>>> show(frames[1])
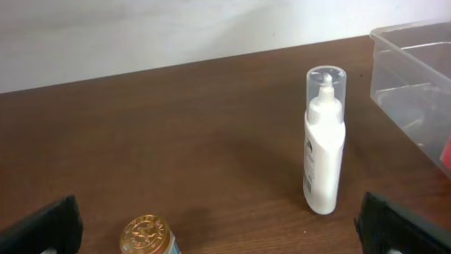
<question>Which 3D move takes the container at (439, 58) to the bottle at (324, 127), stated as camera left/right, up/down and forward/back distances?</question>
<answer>22.7 cm to the left, 8.5 cm down and 17.9 cm back</answer>
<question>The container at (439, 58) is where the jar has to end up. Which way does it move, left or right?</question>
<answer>right</answer>
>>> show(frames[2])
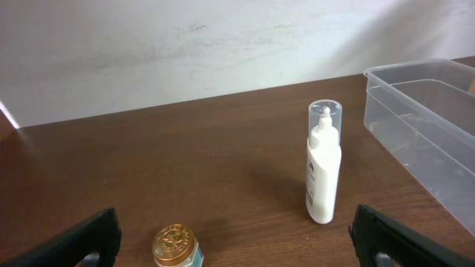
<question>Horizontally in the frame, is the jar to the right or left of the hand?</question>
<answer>left</answer>
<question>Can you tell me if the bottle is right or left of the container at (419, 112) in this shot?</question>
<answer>left</answer>
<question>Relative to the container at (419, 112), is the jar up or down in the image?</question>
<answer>down</answer>
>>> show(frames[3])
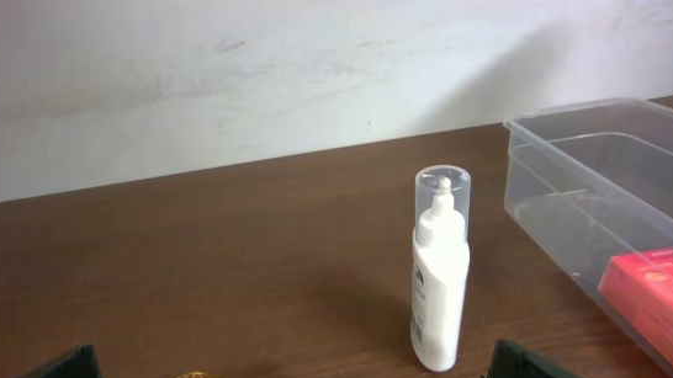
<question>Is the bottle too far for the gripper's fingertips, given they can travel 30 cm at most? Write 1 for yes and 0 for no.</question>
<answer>0</answer>
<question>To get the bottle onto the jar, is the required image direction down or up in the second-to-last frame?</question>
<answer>down</answer>
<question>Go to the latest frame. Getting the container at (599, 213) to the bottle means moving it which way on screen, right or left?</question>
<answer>left</answer>
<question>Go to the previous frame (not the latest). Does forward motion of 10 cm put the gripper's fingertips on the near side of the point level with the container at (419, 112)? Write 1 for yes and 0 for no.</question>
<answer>1</answer>
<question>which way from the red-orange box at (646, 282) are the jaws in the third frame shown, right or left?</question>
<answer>left</answer>
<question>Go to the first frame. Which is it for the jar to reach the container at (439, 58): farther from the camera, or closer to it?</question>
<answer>farther</answer>
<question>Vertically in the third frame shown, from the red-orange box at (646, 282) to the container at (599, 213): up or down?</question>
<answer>up</answer>
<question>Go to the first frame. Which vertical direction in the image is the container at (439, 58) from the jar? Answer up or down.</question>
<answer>up</answer>
